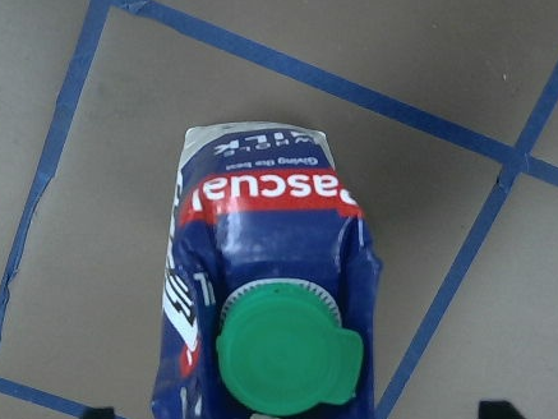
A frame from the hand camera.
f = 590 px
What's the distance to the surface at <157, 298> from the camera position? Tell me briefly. 34.4 centimetres.
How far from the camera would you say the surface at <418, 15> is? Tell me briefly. Roughly 30.5 centimetres.
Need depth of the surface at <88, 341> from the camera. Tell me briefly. Maybe 35.0 centimetres.
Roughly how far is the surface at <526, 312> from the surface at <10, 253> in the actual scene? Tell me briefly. I'd say 30.4 centimetres.
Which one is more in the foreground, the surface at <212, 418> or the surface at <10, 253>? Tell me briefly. I'd say the surface at <212, 418>.
